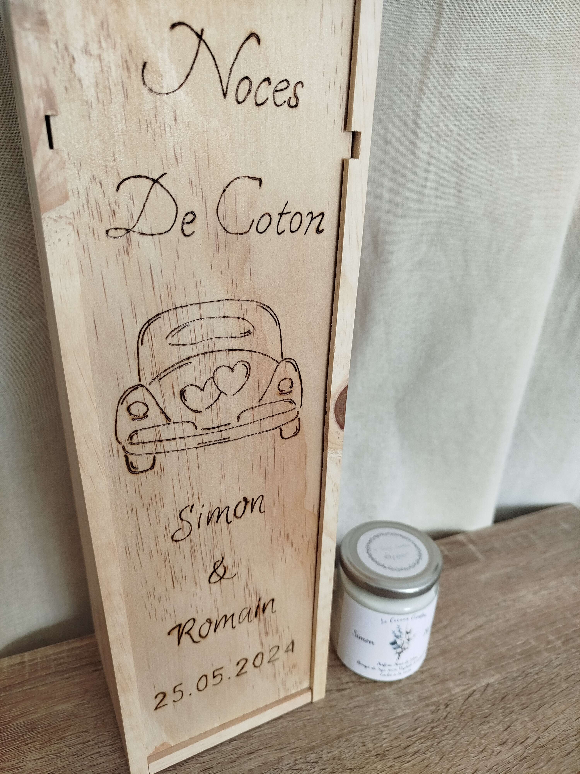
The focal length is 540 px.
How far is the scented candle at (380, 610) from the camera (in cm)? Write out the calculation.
Edges: (394, 521), (374, 679)
True span ≈ 9.7 cm
Span in pixels = √((394 − 374)² + (679 − 521)²) = 159 px
Depth = focal length × true span ÷ span in pixels = 540 × 9.7 ÷ 159 = 32.9 cm
